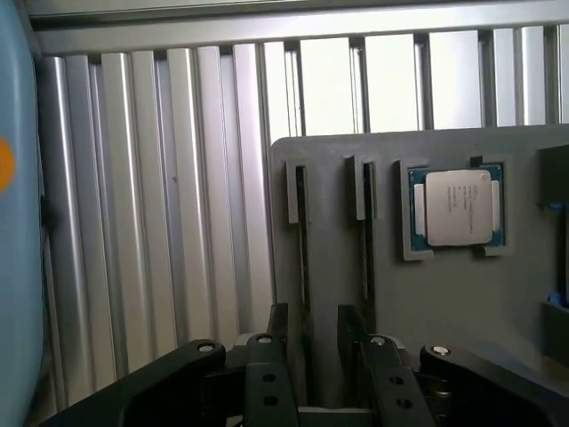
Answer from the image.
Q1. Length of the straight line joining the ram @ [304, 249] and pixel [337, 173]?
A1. About 50 millimeters apart.

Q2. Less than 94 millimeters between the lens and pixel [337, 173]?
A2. no

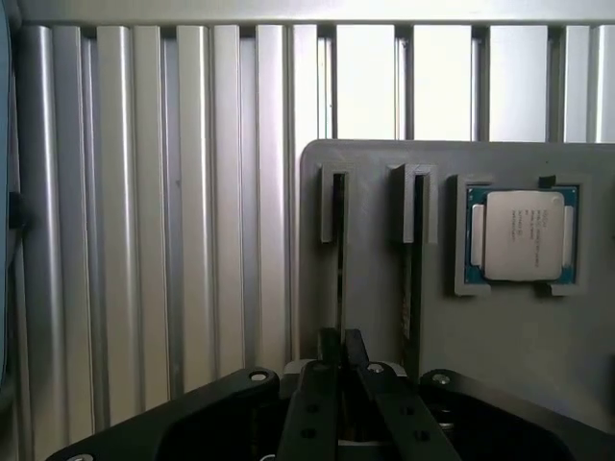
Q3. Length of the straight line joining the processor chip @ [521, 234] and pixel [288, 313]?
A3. About 118 millimeters apart.

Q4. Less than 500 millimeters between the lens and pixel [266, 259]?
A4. yes

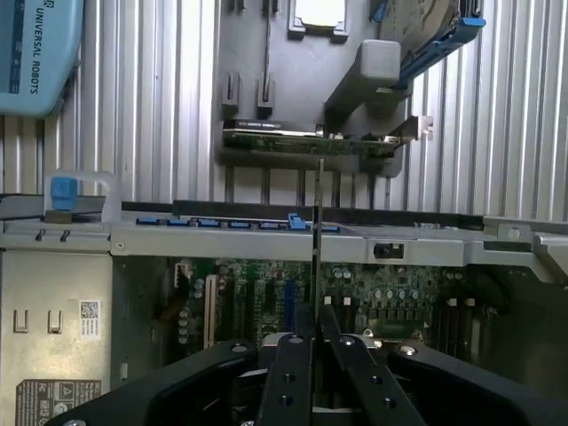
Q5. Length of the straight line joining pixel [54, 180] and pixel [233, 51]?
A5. About 239 millimeters apart.

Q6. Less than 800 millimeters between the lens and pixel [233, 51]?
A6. yes

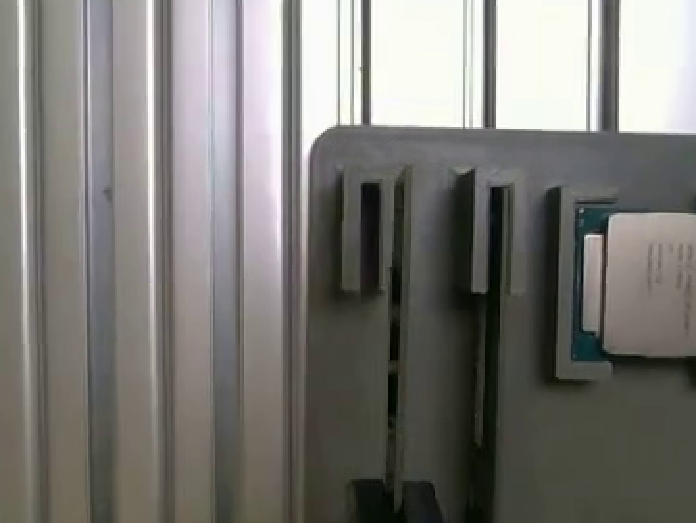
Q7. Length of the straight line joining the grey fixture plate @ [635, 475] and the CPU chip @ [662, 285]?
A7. About 61 millimeters apart.

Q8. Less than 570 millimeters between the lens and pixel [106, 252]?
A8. yes

